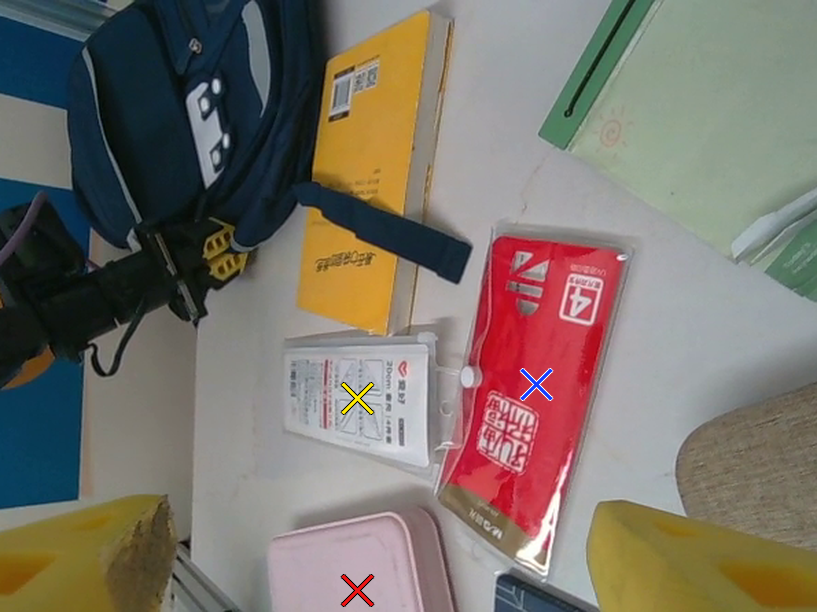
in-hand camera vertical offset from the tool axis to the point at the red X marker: Down 0.24 m.
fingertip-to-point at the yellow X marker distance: 0.30 m.
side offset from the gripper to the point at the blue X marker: Right 0.08 m.
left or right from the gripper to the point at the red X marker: Left.
